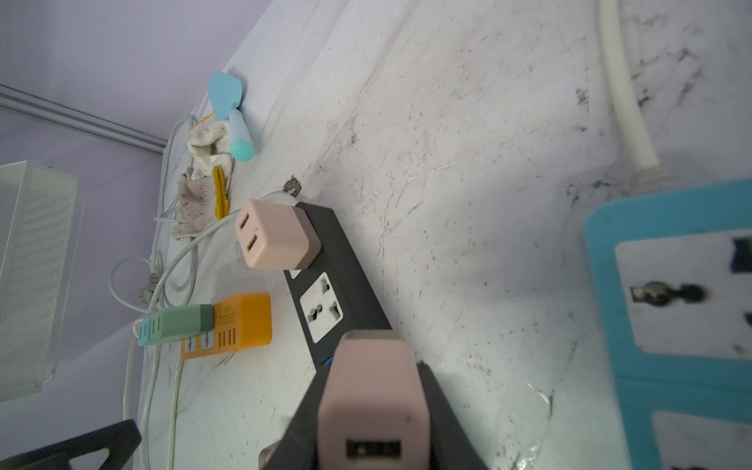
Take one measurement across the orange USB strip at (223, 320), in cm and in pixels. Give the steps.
True span ≈ 5.0 cm
Edge pixels: (220, 301), (230, 351)
Apparent span = sqrt((230 - 220)^2 + (351 - 301)^2) = 51 px
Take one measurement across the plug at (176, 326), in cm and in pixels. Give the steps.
True span ≈ 3.2 cm
Edge pixels: (173, 307), (178, 340)
Apparent span = sqrt((178 - 173)^2 + (340 - 307)^2) = 33 px
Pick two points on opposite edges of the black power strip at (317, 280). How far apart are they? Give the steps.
True span ≈ 5.7 cm
Edge pixels: (291, 294), (357, 261)
Apparent span = sqrt((357 - 291)^2 + (294 - 261)^2) = 74 px
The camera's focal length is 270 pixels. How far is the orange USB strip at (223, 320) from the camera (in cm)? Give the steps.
Distance = focal length * true span / apparent span = 270 * 5.0 / 51 = 26.5 cm
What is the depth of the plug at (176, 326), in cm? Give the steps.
Distance = focal length * true span / apparent span = 270 * 3.2 / 33 = 26.2 cm
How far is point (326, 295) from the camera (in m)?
0.183
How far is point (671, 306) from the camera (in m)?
0.084
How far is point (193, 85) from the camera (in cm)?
52.9
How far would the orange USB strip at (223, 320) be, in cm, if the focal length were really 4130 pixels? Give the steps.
Distance = focal length * true span / apparent span = 4130 * 5.0 / 51 = 404.9 cm
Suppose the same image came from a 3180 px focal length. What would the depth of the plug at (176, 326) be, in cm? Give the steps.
Distance = focal length * true span / apparent span = 3180 * 3.2 / 33 = 308.4 cm
